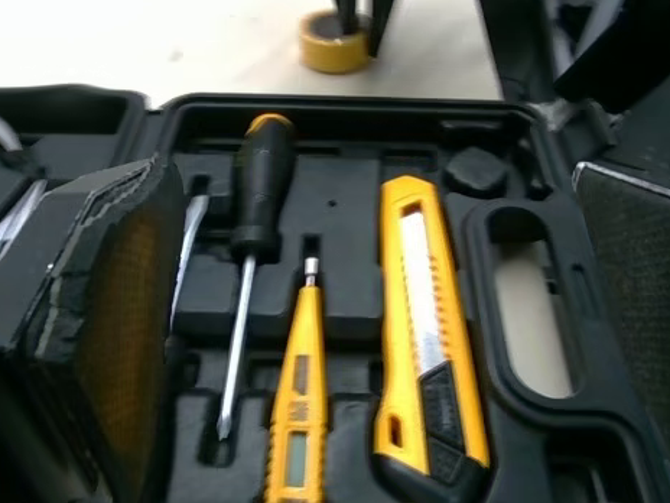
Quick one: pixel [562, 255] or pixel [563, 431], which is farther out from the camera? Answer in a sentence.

Pixel [562, 255] is the farther one.

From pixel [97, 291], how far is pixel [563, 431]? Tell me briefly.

roughly 152 mm

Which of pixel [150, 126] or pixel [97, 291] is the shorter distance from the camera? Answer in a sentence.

It looks like pixel [97, 291] is nearer.

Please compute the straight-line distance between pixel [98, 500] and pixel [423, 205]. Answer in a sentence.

It comes to 177 mm.

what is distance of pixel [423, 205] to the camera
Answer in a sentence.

Its depth is about 226 mm.

